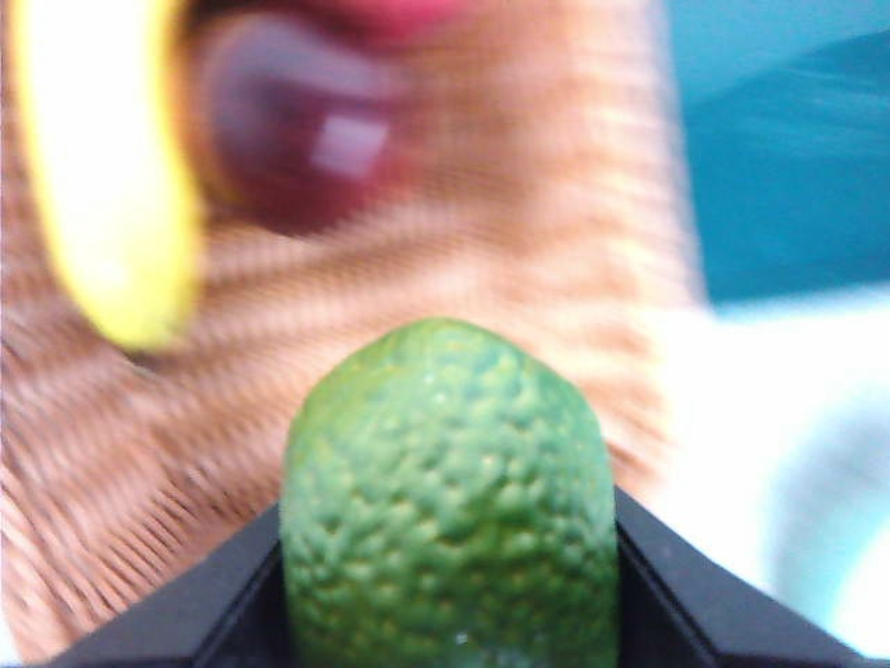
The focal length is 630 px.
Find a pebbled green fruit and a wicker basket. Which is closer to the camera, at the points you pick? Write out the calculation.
Pebbled green fruit: at (449, 500), depth: about 7.5 cm
Wicker basket: at (538, 233), depth: about 22.1 cm
Comparison: 7.5 < 22.1
Answer: pebbled green fruit
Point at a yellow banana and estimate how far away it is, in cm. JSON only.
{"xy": [116, 188], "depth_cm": 17.0}
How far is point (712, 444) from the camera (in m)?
0.27
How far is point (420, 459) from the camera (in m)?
0.08
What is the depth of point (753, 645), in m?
0.07
